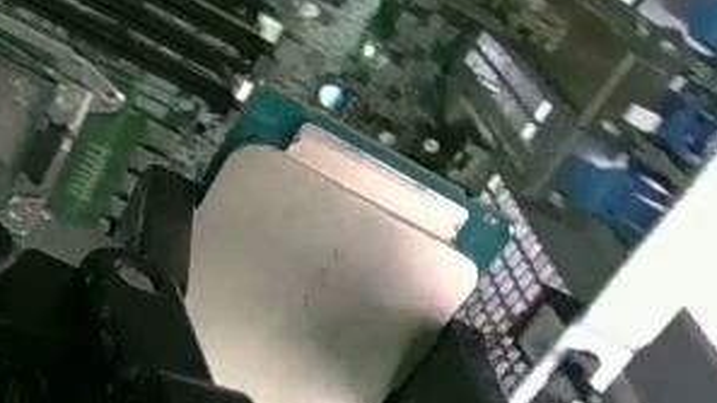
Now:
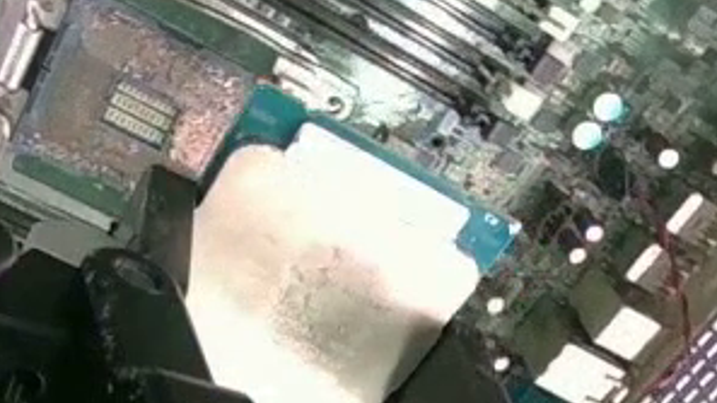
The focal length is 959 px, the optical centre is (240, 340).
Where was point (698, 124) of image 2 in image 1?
[417, 110]
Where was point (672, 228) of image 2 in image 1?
hidden
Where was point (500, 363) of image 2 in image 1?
hidden
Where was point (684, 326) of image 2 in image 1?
hidden
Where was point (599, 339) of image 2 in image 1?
hidden
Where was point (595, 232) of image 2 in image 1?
hidden
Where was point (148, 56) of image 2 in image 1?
out of view
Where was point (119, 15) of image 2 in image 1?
out of view
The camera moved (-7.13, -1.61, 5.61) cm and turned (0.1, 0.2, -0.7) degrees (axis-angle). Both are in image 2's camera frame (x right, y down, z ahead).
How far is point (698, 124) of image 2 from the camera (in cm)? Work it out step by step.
In image 1: (417, 110)
Lens distortion: small
Without the rotation = (417, 110) rotated by (-0.1, -0.2, 0.7) degrees = (416, 114)
Shift in x = 416 - 698 = -282 px
Pixels from centre = 416 - 240 = 176 px
Depth = (focal length · move right - pixels from centre · move ahead) / shift = (959 · (-7.13) - 176 · 5.61) / (-282) = (-6837.67 - 987.36) / (-282) = -7825.03 / (-282) = 27.7 cm
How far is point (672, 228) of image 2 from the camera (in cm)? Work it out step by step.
In image 1: hidden, so can't triangulate
Depth by eye ≈ 27.4 cm
